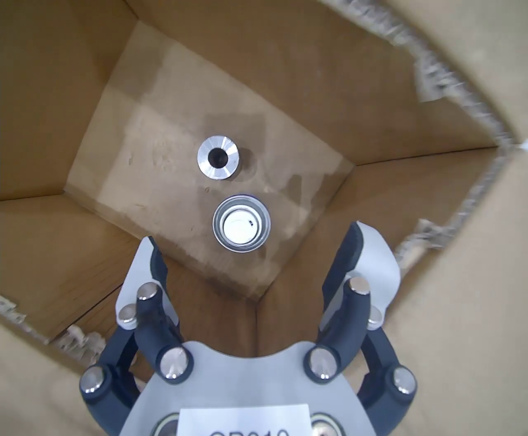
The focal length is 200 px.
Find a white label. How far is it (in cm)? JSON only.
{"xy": [272, 420], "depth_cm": 4.7}
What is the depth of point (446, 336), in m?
0.102
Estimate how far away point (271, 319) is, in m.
0.212
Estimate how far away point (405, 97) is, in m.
0.099
